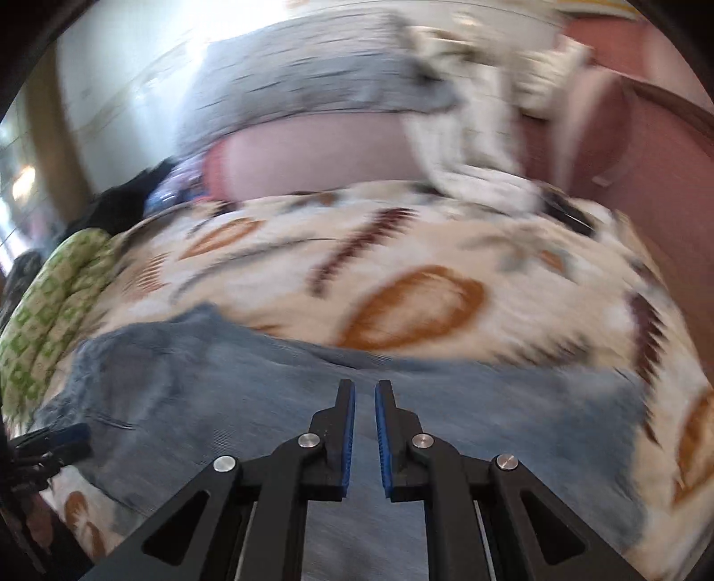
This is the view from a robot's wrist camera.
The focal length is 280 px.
Q: Estimate the camera's range to the surface at (x=432, y=378). Round it. Reply in plain English.
A: Relative to the camera, the surface at (x=432, y=378) sits at a depth of 19 cm.
Q: Estimate the distance from the camera to the surface at (x=207, y=127). Round it. Reply in plain English.
A: The surface at (x=207, y=127) has a depth from the camera of 44 cm.
Q: Which is closest to the camera between the surface at (x=363, y=187) and the surface at (x=303, y=237)? Reply in plain English.
A: Of the surface at (x=363, y=187) and the surface at (x=303, y=237), the camera is closer to the surface at (x=303, y=237).
Q: Please report the distance between the lens and the surface at (x=146, y=190). Round it. Reply in plain English.
A: The surface at (x=146, y=190) is at a depth of 58 cm.
Q: the surface at (x=440, y=477) vs the surface at (x=389, y=270), which is further away
Reply in plain English.
A: From the camera's viewpoint, the farther of the surface at (x=440, y=477) and the surface at (x=389, y=270) is the surface at (x=389, y=270).
Q: Length of the straight line joining the surface at (x=440, y=477) and the surface at (x=146, y=190)? Round it. Reply in plain English.
A: From the surface at (x=440, y=477) to the surface at (x=146, y=190) it is 95 cm.
